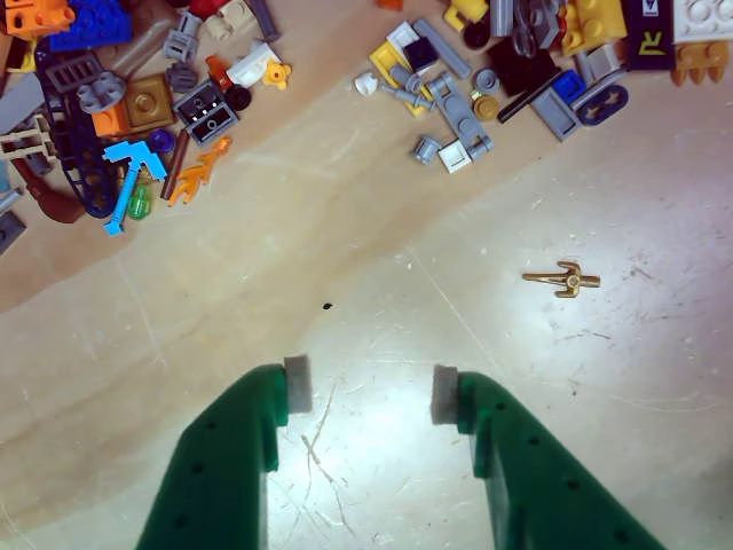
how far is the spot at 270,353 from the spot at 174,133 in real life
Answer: Looks like 90 millimeters.
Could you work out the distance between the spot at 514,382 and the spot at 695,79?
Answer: Looks like 131 millimeters.
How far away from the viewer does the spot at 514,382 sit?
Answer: 160 millimeters.
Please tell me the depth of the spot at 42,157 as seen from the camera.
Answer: Approximately 144 millimeters.
